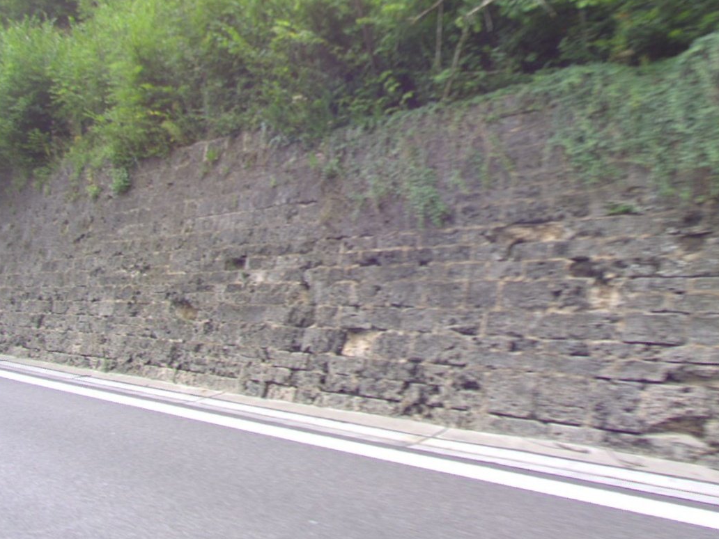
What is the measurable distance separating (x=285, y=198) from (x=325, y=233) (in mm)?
1149

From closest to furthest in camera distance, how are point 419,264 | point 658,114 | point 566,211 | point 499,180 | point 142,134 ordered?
point 658,114
point 566,211
point 499,180
point 419,264
point 142,134

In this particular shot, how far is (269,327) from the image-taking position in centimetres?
936

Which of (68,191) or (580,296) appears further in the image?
(68,191)

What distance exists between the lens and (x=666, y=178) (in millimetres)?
5793

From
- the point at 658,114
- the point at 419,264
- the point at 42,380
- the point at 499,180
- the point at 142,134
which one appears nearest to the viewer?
the point at 658,114

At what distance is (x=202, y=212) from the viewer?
11.4 metres

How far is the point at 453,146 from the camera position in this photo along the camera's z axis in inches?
304

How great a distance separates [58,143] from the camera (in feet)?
58.0

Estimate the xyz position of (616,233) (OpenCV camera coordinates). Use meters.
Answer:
(2.31, -0.31, 6.06)

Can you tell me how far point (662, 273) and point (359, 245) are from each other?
3754mm

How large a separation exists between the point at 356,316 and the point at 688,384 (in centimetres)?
397

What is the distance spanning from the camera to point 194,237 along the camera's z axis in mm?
11445

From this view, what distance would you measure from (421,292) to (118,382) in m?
5.96

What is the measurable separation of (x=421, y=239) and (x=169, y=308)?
5.33m

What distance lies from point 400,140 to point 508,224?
6.69ft

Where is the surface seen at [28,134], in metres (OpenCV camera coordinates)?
(-7.68, -3.07, 17.09)

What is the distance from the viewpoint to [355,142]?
8995 millimetres

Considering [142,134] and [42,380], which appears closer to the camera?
[42,380]

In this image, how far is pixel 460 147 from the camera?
7.65m

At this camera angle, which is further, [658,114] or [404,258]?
[404,258]

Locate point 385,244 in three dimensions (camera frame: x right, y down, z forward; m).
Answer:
(0.32, -0.28, 8.11)

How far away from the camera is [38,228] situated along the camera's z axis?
16.7m
